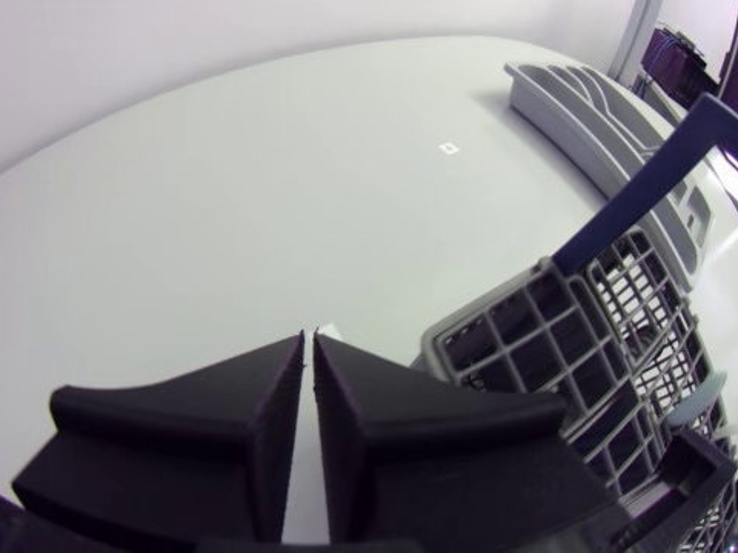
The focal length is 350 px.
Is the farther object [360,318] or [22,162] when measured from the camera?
[22,162]

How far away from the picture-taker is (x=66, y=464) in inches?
1.04

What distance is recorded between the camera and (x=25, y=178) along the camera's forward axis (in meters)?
0.245

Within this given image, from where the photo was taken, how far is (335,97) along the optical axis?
36.1 centimetres

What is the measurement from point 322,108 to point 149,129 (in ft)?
0.642

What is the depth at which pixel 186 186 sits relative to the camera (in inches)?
10.51

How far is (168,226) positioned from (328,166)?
0.487 ft

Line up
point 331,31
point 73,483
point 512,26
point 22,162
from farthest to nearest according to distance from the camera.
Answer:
point 512,26, point 331,31, point 22,162, point 73,483

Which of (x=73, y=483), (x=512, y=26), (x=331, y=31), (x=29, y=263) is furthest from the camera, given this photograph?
(x=512, y=26)

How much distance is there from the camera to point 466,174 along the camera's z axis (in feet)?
1.050

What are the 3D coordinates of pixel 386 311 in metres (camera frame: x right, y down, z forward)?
(0.012, 0.024, 0.237)

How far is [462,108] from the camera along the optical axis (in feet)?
1.266

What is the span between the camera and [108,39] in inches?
9.52

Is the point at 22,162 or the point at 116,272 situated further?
the point at 22,162

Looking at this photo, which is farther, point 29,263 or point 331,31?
point 331,31

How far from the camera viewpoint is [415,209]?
0.286 m

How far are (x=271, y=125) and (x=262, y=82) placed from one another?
0.321 feet

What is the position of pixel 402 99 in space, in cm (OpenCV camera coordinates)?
(4.6, -20.8, 37.6)

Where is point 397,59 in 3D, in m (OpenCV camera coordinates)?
(0.053, -0.313, 0.437)

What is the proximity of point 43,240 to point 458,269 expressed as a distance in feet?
1.206

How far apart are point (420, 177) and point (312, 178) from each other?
0.322 ft

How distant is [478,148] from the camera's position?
0.347 meters
